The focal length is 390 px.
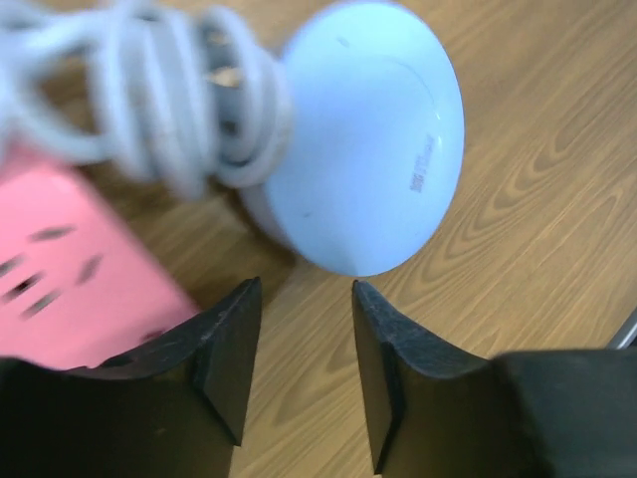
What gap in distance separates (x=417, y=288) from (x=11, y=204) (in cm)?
18.0

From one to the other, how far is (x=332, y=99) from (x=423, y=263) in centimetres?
11.3

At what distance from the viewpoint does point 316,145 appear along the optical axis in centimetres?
13.5

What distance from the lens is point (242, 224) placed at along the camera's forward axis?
0.163 metres

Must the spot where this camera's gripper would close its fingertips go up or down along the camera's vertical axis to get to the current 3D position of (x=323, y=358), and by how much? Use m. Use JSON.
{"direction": "down", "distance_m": 0.041}

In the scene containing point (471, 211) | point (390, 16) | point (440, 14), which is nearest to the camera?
point (390, 16)

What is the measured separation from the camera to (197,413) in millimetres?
90

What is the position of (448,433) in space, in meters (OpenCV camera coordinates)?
(0.019, 0.028, 0.057)

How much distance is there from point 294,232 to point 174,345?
0.062 m

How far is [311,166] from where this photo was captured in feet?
0.445

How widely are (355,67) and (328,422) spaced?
0.553ft

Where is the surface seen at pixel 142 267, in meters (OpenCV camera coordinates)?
(-0.053, 0.007, 0.116)

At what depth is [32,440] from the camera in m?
0.044

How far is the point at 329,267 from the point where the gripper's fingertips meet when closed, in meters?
0.012

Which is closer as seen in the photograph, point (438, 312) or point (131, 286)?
point (131, 286)

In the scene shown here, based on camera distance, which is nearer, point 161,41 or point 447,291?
point 161,41

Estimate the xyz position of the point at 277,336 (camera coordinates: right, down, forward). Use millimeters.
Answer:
(-20, 42, 179)

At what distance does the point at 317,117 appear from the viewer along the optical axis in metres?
0.133

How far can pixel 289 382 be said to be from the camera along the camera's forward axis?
0.612 ft

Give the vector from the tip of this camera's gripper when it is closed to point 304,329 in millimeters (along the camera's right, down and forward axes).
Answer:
(-2, 24, 36)

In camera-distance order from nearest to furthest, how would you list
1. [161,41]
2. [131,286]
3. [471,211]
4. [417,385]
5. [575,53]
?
[417,385], [161,41], [131,286], [471,211], [575,53]

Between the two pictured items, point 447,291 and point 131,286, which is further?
point 447,291

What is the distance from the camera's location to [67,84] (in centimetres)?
12.7

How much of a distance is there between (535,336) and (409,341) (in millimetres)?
238

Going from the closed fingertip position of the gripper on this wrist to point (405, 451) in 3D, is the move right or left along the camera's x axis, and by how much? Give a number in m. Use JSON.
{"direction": "right", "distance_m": 0.024}

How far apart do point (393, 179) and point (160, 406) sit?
0.384 ft

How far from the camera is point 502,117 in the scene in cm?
22.4
